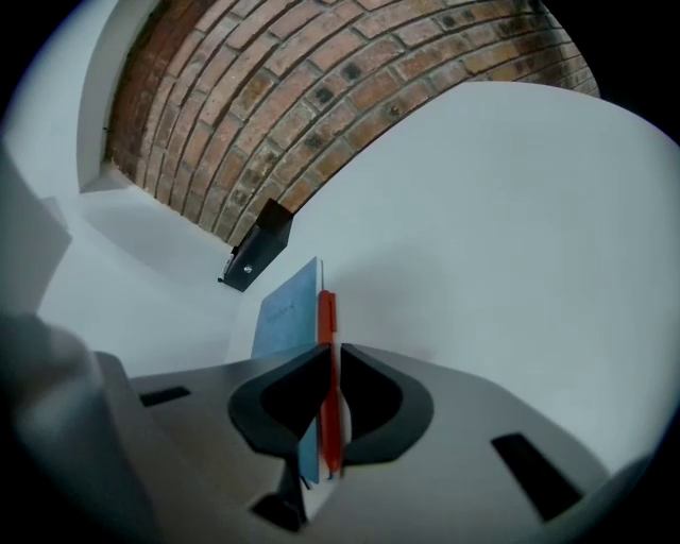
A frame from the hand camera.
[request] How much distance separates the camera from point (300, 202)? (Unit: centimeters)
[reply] That's 41.0 cm.
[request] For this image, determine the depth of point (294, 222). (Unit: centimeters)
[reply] Roughly 38.6 cm from the viewpoint.
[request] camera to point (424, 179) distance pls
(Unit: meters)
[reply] Roughly 0.147 m.
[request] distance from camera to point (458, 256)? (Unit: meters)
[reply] Looks like 0.095 m.
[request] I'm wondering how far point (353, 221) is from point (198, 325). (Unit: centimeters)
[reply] It's about 45.2 cm.
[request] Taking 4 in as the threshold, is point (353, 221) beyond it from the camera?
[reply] Yes.
